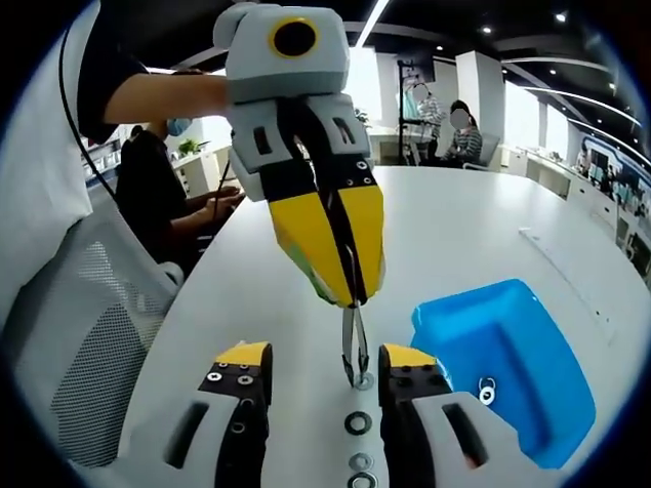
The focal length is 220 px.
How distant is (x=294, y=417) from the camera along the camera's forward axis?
11.7 centimetres

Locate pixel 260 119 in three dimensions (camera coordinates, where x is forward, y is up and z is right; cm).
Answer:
(10.4, 7.1, -3.7)

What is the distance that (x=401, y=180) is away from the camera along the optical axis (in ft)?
1.751

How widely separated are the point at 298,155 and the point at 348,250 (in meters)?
0.052

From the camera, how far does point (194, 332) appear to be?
0.183 metres

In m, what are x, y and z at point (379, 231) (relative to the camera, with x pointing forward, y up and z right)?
(0.089, 0.005, 0.023)

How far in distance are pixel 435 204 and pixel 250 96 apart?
39.7 cm

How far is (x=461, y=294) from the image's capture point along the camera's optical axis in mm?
136

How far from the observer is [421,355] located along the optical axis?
8.5cm

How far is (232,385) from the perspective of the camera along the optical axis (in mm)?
66

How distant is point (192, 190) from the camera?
9.538 feet

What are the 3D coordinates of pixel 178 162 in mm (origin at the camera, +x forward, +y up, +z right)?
(2475, 1202, -2139)

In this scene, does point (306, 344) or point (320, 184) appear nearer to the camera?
point (320, 184)

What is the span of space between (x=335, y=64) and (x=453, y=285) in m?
0.237

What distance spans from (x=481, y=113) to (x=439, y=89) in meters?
1.000

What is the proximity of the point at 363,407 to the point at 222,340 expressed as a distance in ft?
0.457

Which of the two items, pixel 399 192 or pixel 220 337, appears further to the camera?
pixel 399 192

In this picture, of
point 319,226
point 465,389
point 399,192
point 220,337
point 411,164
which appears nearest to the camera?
point 319,226

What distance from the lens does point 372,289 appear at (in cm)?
8.2

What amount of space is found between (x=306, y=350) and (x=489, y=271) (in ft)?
0.790

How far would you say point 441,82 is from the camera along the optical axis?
9.652 feet

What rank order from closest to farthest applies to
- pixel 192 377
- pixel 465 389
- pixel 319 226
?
pixel 319 226
pixel 465 389
pixel 192 377

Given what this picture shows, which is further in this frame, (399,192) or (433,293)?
(399,192)
